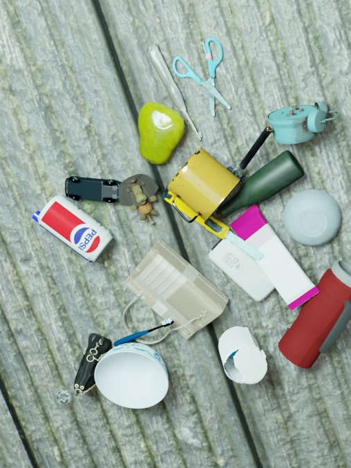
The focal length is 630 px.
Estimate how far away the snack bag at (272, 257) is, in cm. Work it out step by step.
Edge pixels: (242, 213), (306, 301)
Actual span across the view ≈ 19.9 cm
Span in pixels = √((306 - 242)² + (301 - 213)²) = 109 px
Distance = focal length · actual span / span in pixels = 630 · 19.9 / 109 = 115.0 cm
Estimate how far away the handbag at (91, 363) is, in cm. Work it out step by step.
Edge pixels: (99, 334), (79, 395)
Actual span across the view ≈ 12.9 cm
Span in pixels = √((99 - 79)² + (395 - 334)²) = 64 px
Distance = focal length · actual span / span in pixels = 630 · 12.9 / 64 = 127.0 cm
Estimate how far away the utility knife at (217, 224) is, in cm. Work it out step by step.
Edge pixels: (164, 197), (263, 256)
Actual span across the view ≈ 21.5 cm
Span in pixels = √((263 - 164)² + (256 - 197)²) = 115 px
Distance = focal length · actual span / span in pixels = 630 · 21.5 / 115 = 117.8 cm
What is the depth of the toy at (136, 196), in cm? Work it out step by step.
Edge pixels: (141, 173), (141, 220)
Actual span across the view ≈ 8.6 cm
Span in pixels = 220 - 173 = 47 px
Distance = focal length · actual span / span in pixels = 630 · 8.6 / 47 = 115.3 cm
